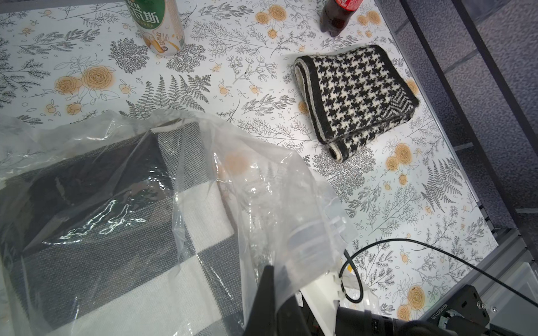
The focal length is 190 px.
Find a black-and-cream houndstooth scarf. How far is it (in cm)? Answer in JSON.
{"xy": [359, 98], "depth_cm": 36.0}
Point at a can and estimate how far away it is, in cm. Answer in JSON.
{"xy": [155, 14], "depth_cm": 25.5}
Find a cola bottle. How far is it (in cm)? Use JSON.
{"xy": [337, 12], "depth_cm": 38.3}
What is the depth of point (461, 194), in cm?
43.5
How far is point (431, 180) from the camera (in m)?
0.422
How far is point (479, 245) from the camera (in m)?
0.417
